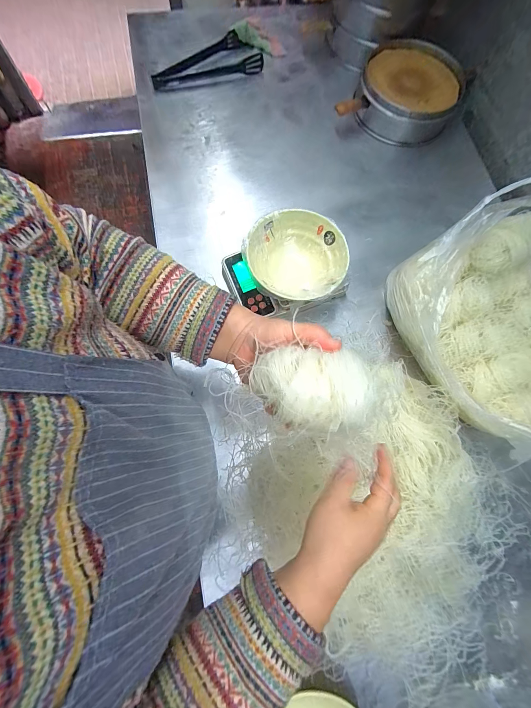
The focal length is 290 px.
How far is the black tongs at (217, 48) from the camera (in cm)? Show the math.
Edges: (151, 76), (263, 56)
Real size ≈ 28.5 cm
Apparent size = √((263 - 151)² + (76 - 56)²) = 114 px
Distance = focal length × real size / apparent size = 290 × 28.5 / 114 = 72.5 cm
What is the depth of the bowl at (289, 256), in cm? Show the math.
Edges: (243, 256), (350, 256)
Real size ≈ 19.4 cm
Apparent size = 350 - 243 = 107 px
Distance = focal length × real size / apparent size = 290 × 19.4 / 107 = 52.6 cm
